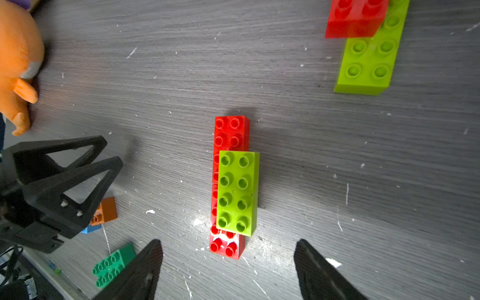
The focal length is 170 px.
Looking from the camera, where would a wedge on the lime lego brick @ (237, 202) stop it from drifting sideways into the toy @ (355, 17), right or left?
right
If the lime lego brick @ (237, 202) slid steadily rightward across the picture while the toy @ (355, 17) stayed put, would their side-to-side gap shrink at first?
yes
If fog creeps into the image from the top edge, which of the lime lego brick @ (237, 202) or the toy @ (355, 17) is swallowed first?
the toy
